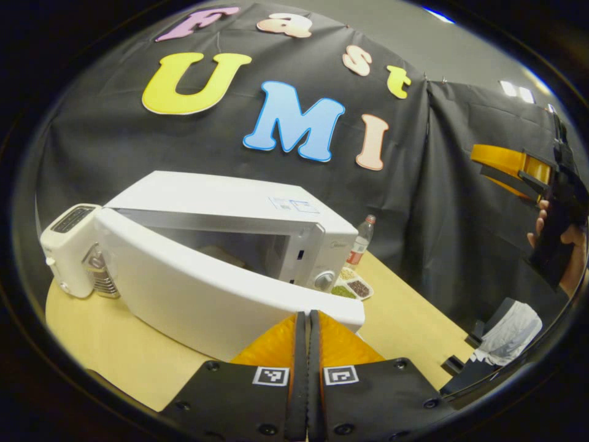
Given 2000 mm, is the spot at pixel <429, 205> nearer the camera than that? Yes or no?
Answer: yes
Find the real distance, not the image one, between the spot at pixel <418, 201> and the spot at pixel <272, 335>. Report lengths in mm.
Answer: about 1123 mm
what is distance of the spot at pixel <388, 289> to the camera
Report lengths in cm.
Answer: about 62.0 cm
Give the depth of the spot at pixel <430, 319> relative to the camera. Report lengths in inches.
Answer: about 18.6 in
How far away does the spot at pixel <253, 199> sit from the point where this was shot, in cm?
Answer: about 37.2 cm
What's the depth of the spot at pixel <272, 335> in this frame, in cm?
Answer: about 10.2 cm
